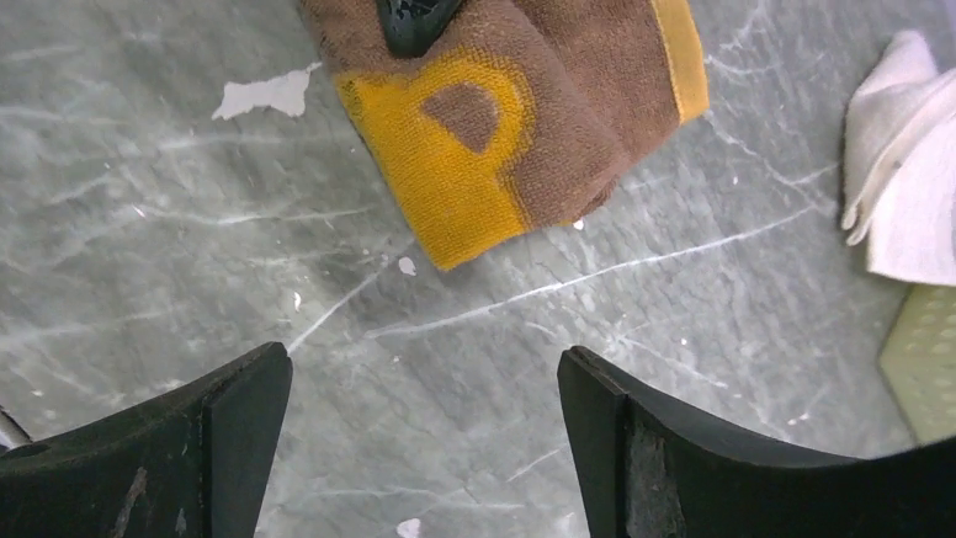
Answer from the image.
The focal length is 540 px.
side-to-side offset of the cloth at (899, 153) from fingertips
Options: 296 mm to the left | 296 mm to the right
296 mm to the right
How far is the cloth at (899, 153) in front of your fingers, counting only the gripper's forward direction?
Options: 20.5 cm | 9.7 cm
20.5 cm
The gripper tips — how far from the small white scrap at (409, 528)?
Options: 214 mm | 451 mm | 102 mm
102 mm
